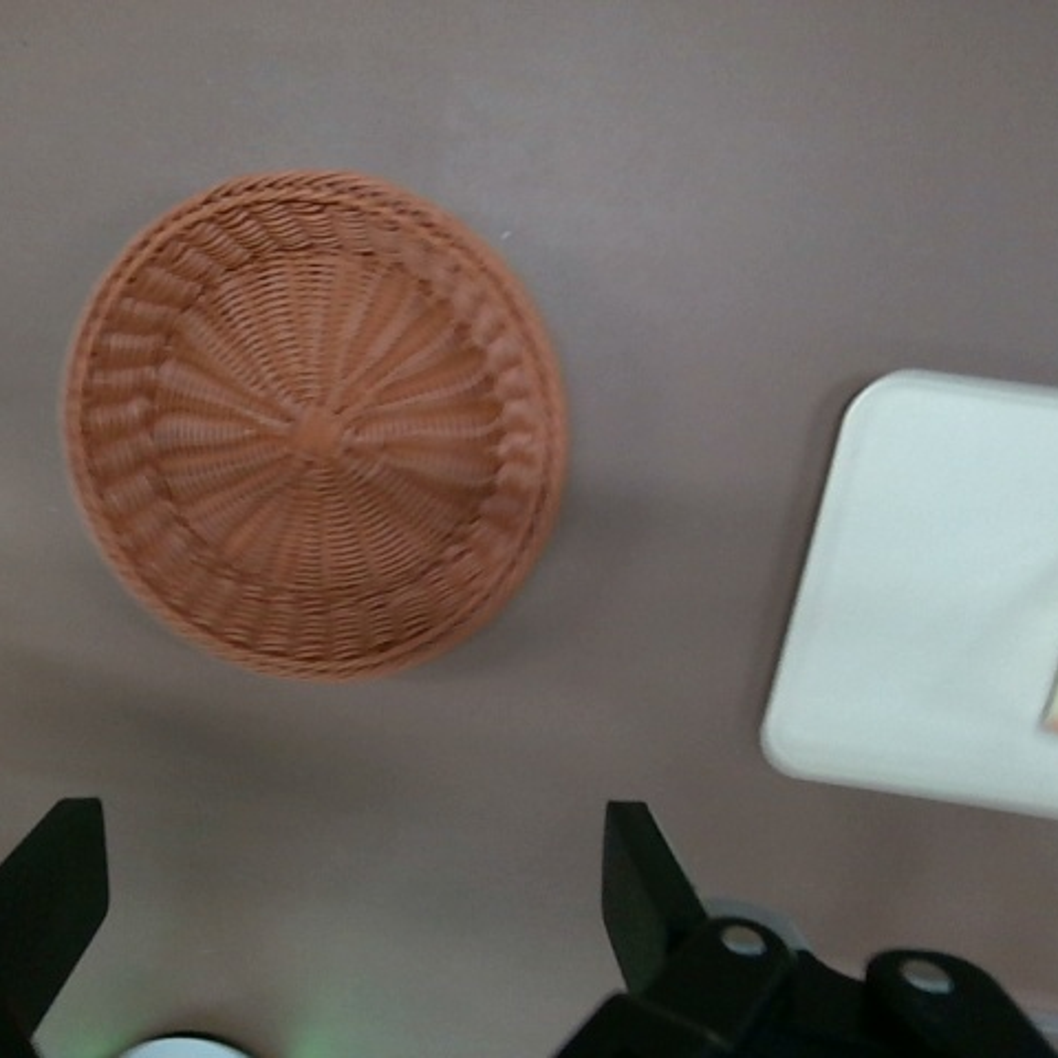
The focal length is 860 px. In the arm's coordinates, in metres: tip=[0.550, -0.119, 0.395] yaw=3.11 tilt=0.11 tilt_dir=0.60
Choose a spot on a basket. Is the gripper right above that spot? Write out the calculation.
Basket: pixel (314, 422)
Spot straight below the gripper: (454, 486)
Offset right in the picture ≈ -0.087 m
Offset up in the picture ≈ 0.040 m
Picture right, in the arm's axes = (cos(yaw), sin(yaw)) = (cos(3.11), sin(3.11)) = (-1.000, 0.032)
Picture up, in the arm's axes = (-sin(yaw), cos(yaw)) = (-0.032, -1.000)
Move = offset right * picture right + offset up * picture up = -0.087 * (-1.000, 0.032) + 0.040 * (-0.032, -1.000) = (0.086, -0.043) m
New position = tip + move = (0.550, -0.119) + (0.086, -0.043) = (0.636, -0.162) m
Length of the move = sqrt(0.086^2 + (-0.043)^2) = 0.096 m
Lined up (within 0.02 m)? 0.096 >= 0.02, so no
